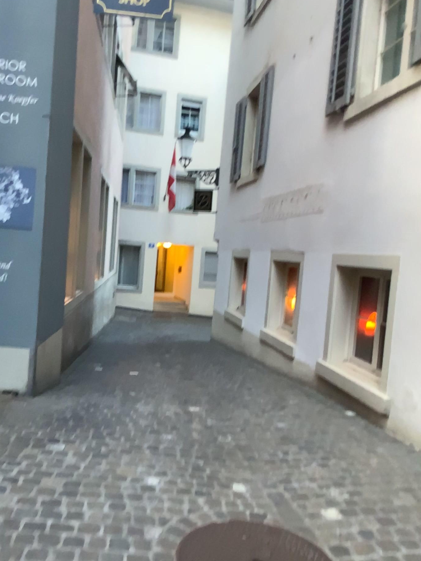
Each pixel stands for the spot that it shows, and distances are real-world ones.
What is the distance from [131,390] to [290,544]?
101 inches

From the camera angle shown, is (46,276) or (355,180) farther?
(355,180)

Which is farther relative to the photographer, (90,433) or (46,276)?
(46,276)

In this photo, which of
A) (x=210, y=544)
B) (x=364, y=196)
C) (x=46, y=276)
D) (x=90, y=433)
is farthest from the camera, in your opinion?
(x=364, y=196)

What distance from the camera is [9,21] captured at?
3.97 meters

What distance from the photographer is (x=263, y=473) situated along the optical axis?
9.78 feet

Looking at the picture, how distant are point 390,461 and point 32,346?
9.36 feet

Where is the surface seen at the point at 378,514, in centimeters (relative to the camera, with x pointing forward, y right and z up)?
(255, 88, -122)

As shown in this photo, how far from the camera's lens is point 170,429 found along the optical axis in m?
3.56

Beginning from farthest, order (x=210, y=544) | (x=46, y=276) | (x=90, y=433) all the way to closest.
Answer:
1. (x=46, y=276)
2. (x=90, y=433)
3. (x=210, y=544)

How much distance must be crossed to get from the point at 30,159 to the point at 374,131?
309 cm

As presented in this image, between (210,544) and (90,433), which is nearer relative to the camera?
(210,544)

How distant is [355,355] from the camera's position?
4988 mm

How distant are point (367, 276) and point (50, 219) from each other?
3.02 metres

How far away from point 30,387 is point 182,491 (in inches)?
77.9

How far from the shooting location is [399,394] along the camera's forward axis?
3954 millimetres

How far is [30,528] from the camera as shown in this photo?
208 cm

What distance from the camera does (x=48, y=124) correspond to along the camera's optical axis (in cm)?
405

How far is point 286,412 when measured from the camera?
428 cm

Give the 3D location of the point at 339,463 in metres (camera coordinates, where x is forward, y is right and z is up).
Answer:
(3.18, 0.84, -1.19)

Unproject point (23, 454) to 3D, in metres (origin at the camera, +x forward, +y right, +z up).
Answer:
(2.78, -1.06, -0.99)

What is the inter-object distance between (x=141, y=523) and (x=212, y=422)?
166 cm

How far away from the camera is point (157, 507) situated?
2.40 meters
